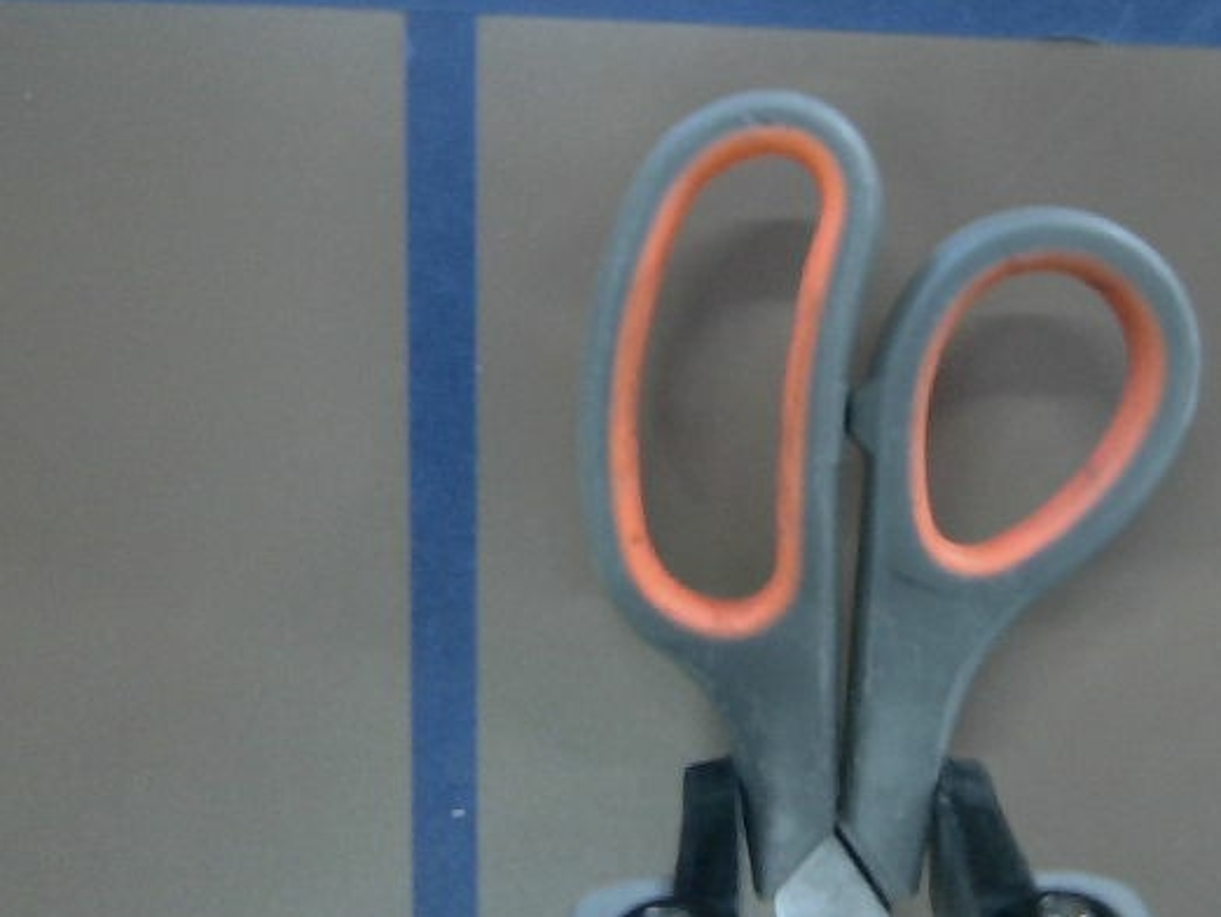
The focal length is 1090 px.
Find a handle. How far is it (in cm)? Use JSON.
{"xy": [761, 649], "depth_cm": 14.4}
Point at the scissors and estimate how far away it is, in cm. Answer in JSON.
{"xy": [838, 768], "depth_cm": 14.9}
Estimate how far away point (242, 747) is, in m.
0.168
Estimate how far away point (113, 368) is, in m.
0.160
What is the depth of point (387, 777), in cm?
16.9
